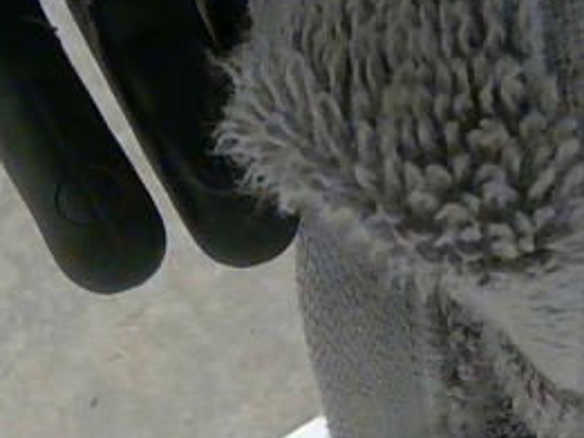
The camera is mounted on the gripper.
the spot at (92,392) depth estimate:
66 cm
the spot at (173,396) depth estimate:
67 cm
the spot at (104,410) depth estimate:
66 cm
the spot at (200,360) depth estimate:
68 cm
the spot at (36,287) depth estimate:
64 cm
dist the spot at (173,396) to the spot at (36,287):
13 cm
